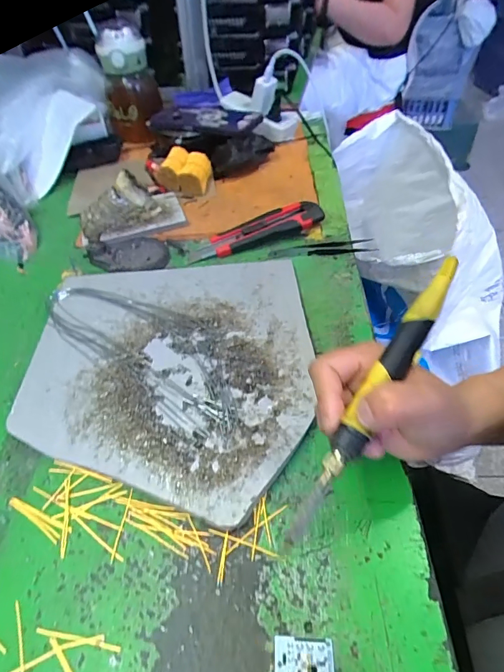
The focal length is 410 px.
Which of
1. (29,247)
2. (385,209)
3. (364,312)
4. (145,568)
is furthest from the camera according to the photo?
(385,209)

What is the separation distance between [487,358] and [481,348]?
2.6 cm

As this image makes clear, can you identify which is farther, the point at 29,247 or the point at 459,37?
the point at 459,37

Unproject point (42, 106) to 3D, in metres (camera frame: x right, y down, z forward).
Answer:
(-0.318, -0.349, 0.619)

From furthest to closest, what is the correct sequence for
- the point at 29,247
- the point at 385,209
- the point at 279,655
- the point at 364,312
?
the point at 385,209, the point at 29,247, the point at 364,312, the point at 279,655

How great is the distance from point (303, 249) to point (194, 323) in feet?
0.547

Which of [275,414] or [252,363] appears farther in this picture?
[252,363]

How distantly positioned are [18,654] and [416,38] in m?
2.231

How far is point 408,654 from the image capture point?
22.3 cm

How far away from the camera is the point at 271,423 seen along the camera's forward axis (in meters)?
0.313

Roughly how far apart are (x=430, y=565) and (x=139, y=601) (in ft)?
0.588

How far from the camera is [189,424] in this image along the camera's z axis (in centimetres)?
31.7

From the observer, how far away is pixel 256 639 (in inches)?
9.12

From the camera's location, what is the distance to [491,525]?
0.360 m

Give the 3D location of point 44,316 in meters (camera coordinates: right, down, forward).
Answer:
(-0.213, -0.020, 0.418)

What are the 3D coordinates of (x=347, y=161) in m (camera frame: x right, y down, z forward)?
(0.208, -0.379, 0.884)

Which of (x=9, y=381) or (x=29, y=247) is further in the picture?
(x=29, y=247)

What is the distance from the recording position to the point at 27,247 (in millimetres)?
511

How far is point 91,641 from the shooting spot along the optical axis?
0.765ft

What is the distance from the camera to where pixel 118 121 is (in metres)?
0.674

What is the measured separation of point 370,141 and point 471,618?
2.833ft

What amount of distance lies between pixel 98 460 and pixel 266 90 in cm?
64.5

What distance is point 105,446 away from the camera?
0.308 meters
